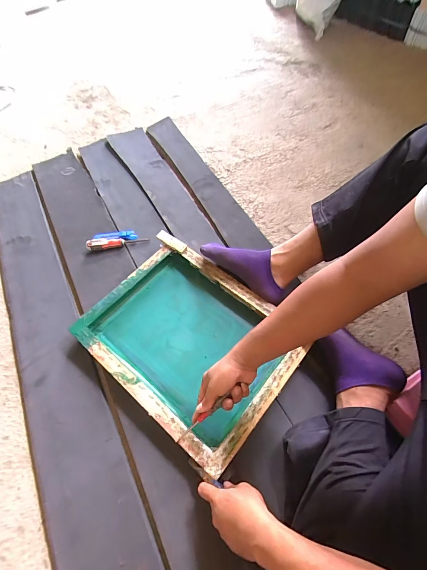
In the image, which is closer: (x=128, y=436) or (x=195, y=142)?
(x=128, y=436)

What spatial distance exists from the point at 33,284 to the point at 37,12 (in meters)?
2.087

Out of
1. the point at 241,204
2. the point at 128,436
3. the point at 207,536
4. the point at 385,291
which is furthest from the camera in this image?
the point at 241,204

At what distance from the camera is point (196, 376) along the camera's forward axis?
25.25 inches

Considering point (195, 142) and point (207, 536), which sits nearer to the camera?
point (207, 536)

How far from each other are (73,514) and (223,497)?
0.929 ft

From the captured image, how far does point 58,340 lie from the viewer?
0.694 metres

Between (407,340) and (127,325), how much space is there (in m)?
0.657

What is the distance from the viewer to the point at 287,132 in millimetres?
1065

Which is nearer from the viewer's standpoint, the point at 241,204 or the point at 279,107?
the point at 241,204

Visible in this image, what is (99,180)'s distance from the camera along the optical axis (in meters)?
0.998

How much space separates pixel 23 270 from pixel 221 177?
0.676 meters

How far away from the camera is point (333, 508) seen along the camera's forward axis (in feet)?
1.412

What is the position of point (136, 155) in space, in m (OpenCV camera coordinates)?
(-0.277, -0.467, 1.022)

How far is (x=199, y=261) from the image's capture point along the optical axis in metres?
0.748

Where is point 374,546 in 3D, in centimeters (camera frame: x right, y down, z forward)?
(21.6, 35.1, 38.2)

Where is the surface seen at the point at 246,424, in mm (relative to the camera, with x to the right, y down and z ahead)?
(66, 272, 557)

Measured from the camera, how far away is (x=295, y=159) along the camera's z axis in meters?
1.000

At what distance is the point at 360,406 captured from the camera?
1.749ft

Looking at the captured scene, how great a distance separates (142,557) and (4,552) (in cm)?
25.5

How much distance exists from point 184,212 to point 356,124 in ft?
2.529

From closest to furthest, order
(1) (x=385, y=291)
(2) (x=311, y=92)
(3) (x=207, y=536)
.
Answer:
1. (1) (x=385, y=291)
2. (3) (x=207, y=536)
3. (2) (x=311, y=92)

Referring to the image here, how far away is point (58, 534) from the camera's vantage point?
0.498m
